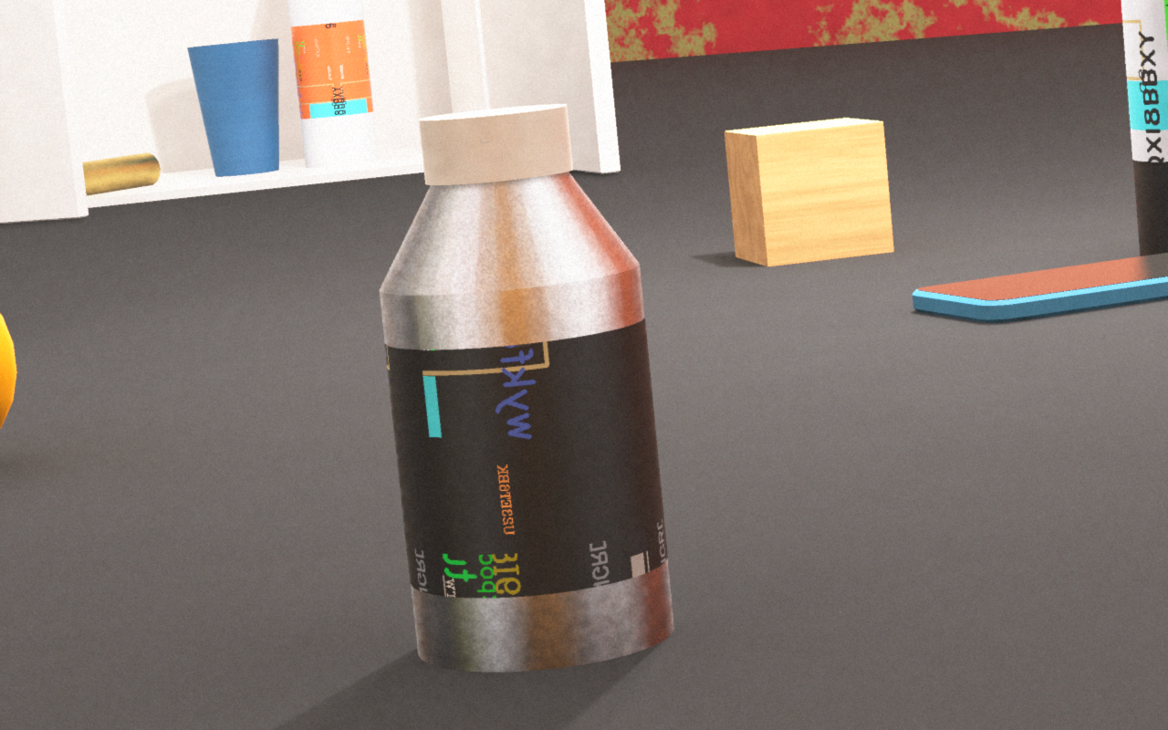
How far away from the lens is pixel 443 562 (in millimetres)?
571

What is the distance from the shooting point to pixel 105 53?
2464mm

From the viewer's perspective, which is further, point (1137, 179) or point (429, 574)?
point (1137, 179)

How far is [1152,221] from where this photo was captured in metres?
1.163

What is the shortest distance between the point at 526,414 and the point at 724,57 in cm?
389.6

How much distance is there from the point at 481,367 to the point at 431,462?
0.076ft

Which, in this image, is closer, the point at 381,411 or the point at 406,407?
the point at 406,407

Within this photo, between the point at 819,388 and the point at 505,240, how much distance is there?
0.356 metres

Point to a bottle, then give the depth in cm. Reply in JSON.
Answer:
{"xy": [522, 408], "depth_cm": 56.0}

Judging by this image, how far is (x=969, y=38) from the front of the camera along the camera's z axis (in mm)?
4183

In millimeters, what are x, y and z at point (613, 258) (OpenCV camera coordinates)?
(6, -21, 571)

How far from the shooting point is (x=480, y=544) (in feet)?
1.857

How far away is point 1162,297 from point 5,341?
0.414m

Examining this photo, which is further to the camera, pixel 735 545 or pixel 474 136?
pixel 735 545

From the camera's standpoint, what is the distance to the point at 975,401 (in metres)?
0.848

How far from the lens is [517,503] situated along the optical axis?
1.847 ft

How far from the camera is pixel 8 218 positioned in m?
2.086

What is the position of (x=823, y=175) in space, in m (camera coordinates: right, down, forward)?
(0.107, -0.085, 1.287)
